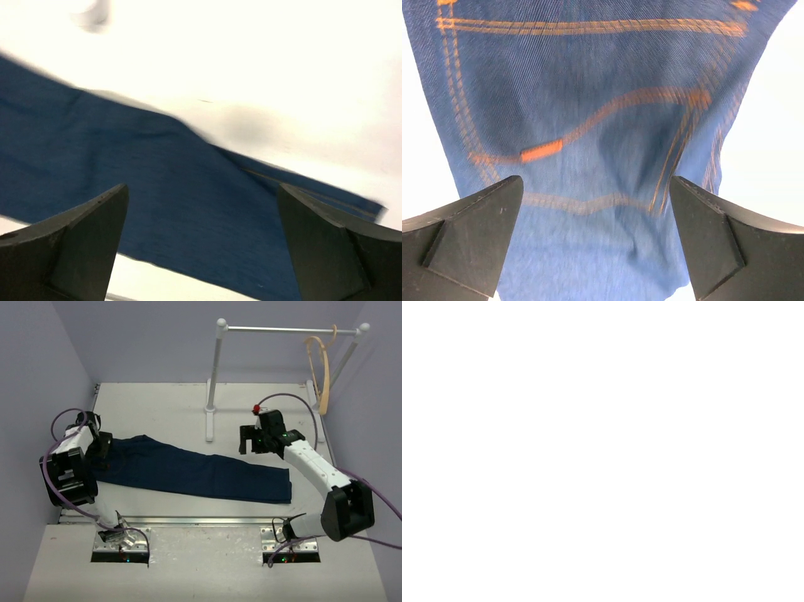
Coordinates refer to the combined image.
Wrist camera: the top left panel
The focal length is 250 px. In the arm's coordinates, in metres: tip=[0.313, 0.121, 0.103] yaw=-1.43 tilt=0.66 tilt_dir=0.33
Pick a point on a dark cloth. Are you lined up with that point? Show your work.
Dark cloth: pixel (125, 175)
Where the gripper would land, going straight down: (218, 152)
Error right in the picture: about -0.106 m
Error up in the picture: about -0.029 m
Picture right, in the arm's axes = (cos(yaw), sin(yaw)) = (cos(-1.43), sin(-1.43)) = (0.140, -0.990)
Picture up, in the arm's axes = (-sin(yaw), cos(yaw)) = (0.990, 0.140)
Move = error right * picture right + error up * picture up = -0.106 * (0.140, -0.990) + (-0.029) * (0.990, 0.140) = (-0.044, 0.101) m
Goal = tip + move = (0.313, 0.121) + (-0.044, 0.101) = (0.269, 0.222) m
Length of the move = sqrt((-0.044)^2 + 0.101^2) = 0.110 m
Lined up (within 0.02 m)? 0.110 >= 0.02, so no
